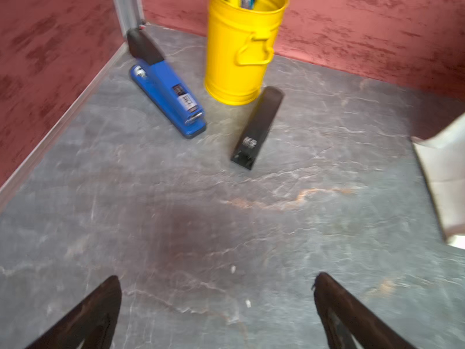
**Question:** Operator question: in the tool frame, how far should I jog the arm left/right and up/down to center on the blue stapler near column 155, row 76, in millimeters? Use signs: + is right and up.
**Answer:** (-78, 78)

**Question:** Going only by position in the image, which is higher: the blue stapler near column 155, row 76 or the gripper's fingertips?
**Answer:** the blue stapler near column 155, row 76

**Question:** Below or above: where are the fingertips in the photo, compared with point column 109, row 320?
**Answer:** above

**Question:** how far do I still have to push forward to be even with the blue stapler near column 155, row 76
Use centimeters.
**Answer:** 20.7

